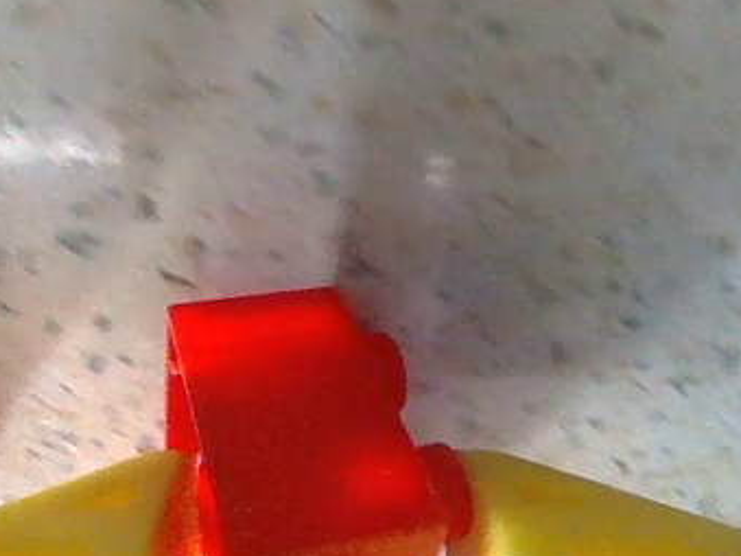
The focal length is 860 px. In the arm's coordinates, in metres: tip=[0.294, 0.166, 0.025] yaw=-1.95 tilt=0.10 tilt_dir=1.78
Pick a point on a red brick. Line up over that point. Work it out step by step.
Red brick: at (283, 408)
Spot straight below the gripper: (319, 493)
Error right in the picture ≈ -0.004 m
Error up in the picture ≈ 0.013 m
Picture right, in the arm's axes = (cos(yaw), sin(yaw)) = (cos(-1.95), sin(-1.95)) = (-0.370, -0.929)
Picture up, in the arm's axes = (-sin(yaw), cos(yaw)) = (0.929, -0.370)
Move = error right × picture right + error up × picture up = -0.004 × (-0.370, -0.929) + 0.013 × (0.929, -0.370) = (0.014, -0.001) m
New position = tip + move = (0.294, 0.166) + (0.014, -0.001) = (0.308, 0.165) m
Distance to move = √(0.014² + (-0.001)²) = 0.014 m
Lined up before the move (within 0.02 m)? 0.014 < 0.02, so yes
